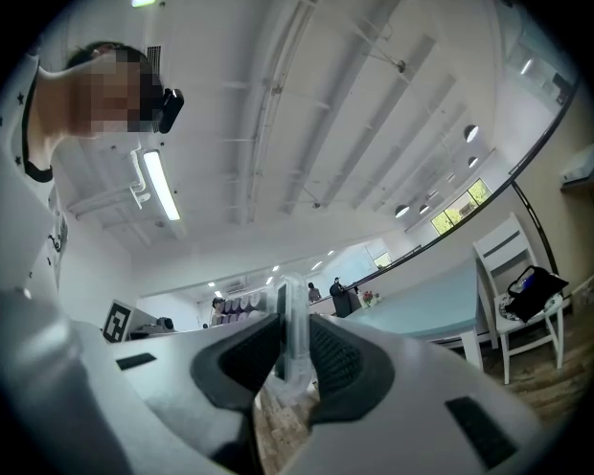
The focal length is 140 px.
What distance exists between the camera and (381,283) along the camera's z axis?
1.33m

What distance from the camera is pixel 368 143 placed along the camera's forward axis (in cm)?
292.9

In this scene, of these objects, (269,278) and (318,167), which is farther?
(269,278)

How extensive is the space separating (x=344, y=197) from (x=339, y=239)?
155.5cm

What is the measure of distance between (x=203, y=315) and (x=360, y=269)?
285.45 inches

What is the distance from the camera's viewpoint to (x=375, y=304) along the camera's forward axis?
119.8 cm

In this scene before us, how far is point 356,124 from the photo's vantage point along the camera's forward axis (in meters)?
2.53

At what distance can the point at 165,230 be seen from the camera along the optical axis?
96.11 inches

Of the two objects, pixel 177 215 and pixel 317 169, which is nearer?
pixel 177 215

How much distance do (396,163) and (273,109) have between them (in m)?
4.14

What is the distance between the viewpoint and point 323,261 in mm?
5686

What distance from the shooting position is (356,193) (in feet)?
15.86

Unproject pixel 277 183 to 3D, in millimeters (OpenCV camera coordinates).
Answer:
(-444, -1226, 3137)

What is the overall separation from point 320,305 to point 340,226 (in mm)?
2892

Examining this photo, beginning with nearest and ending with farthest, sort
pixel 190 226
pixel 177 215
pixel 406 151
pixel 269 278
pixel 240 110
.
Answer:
pixel 240 110 < pixel 177 215 < pixel 190 226 < pixel 406 151 < pixel 269 278

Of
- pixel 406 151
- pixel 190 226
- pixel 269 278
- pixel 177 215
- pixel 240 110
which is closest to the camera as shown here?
pixel 240 110

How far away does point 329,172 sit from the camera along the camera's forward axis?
3567mm

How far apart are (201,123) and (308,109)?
5.539 ft

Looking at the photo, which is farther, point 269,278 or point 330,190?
point 269,278

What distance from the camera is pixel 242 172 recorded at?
2.27 meters

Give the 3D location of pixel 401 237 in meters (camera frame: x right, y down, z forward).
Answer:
(4.636, 0.006, 5.565)

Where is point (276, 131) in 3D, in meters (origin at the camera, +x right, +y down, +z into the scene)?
(-0.351, -1.809, 2.138)

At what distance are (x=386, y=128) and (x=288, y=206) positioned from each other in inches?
128.83
